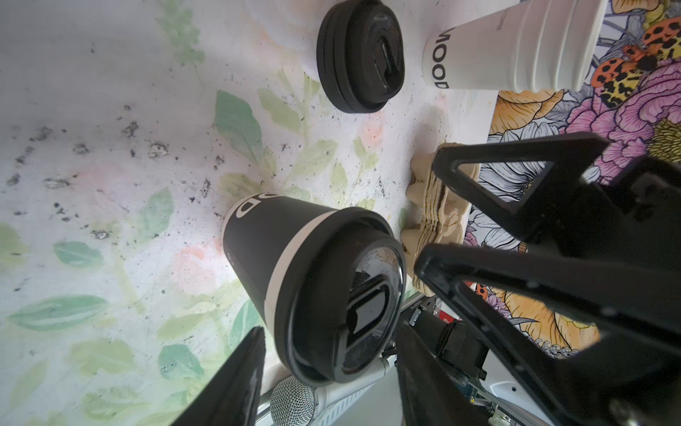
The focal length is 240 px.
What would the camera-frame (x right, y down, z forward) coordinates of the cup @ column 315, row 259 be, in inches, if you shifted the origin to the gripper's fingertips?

[-0.3, -1.1, 0.4]

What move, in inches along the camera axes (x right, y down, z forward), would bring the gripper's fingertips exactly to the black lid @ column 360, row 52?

[0.9, -6.6, 3.8]

